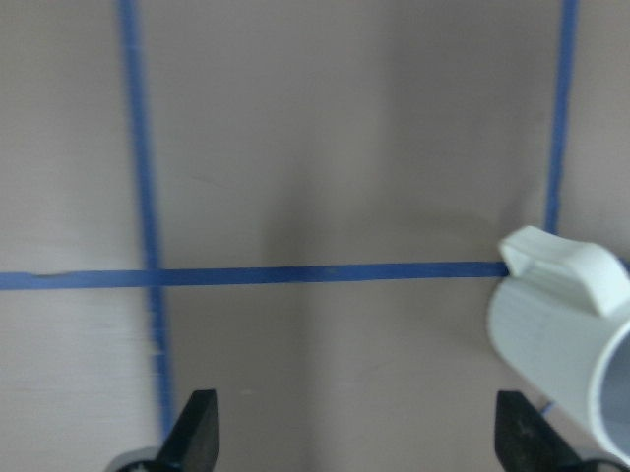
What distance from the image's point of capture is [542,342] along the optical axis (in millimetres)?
266

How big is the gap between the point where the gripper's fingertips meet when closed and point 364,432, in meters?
0.175

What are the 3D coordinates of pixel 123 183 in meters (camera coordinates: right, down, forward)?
(-0.115, -0.030, 0.268)

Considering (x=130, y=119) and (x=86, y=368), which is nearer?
(x=130, y=119)

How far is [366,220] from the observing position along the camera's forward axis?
11.37 inches

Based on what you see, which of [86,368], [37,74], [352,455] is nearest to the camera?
[37,74]

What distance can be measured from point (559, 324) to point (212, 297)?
206 millimetres

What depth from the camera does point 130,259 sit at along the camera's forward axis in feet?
0.905

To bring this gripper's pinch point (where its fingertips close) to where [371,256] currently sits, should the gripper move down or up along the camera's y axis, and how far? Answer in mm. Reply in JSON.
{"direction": "up", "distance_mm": 45}

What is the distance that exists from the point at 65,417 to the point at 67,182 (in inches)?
5.90

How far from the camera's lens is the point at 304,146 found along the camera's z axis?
0.276 metres

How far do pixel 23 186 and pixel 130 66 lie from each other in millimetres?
93

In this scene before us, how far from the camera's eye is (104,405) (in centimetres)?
29.0

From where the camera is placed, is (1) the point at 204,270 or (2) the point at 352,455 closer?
(1) the point at 204,270

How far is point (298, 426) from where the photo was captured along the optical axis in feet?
1.013

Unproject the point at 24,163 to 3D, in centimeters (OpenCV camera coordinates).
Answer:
(-16.9, -4.1, 25.9)

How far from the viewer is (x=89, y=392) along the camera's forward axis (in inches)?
11.32

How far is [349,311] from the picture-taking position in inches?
11.74

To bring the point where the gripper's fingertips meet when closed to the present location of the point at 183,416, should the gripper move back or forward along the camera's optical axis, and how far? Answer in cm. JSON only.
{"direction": "back", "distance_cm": 3.3}

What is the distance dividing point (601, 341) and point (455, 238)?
10.1 cm

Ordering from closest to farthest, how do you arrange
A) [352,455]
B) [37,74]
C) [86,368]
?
[37,74], [86,368], [352,455]

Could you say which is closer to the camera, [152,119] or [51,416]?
[152,119]

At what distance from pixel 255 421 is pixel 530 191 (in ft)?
0.778

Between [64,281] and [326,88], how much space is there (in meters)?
0.196

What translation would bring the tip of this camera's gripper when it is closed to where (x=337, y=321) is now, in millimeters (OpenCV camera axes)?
(0, -2, 138)

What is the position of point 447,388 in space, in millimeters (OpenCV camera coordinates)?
(89, 107, 317)

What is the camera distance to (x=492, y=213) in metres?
0.298
